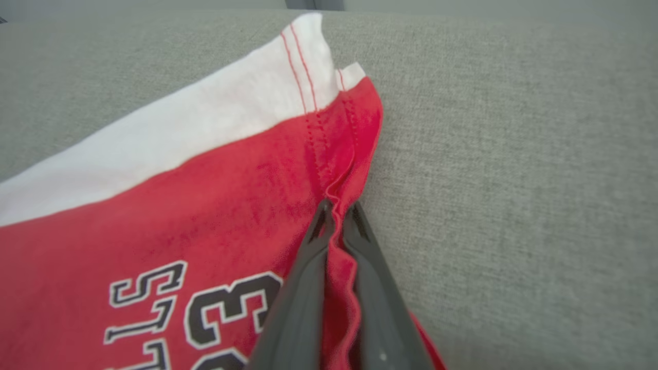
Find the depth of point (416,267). 9 centimeters
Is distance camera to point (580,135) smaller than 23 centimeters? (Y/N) Y
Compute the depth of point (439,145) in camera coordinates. 11 centimeters
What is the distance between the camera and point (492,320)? 8 centimeters
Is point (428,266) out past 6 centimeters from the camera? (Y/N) Y
